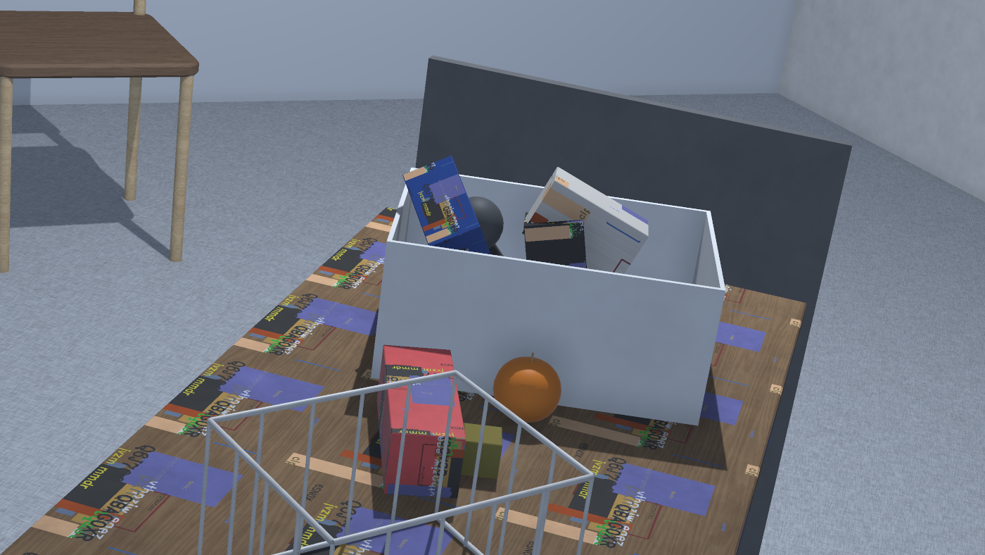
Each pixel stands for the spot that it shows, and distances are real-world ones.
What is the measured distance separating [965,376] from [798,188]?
144.6 centimetres

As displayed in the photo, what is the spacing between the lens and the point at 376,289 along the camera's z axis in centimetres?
211.2

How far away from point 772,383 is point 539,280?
0.371 m

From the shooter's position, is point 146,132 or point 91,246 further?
point 146,132

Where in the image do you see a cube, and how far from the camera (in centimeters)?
(487, 451), 168.6 centimeters

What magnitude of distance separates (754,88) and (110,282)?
283.0 cm

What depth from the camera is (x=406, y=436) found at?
161.9cm

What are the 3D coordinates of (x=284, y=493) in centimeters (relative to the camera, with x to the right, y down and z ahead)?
(-16.6, 17.2, 130.2)

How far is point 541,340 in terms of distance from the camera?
184.7 centimetres

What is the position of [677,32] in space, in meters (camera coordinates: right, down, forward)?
(0.613, -0.811, 5.404)

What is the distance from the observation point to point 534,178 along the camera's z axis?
2.495 meters

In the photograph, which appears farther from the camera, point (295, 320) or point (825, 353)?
point (825, 353)

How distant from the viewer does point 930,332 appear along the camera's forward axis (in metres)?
3.863

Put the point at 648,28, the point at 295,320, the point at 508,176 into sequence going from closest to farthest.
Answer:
the point at 295,320 < the point at 508,176 < the point at 648,28

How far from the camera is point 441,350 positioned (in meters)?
1.806

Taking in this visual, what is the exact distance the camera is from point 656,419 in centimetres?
187.6

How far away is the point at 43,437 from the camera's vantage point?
2867 mm

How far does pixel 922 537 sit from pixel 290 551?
1.749 m
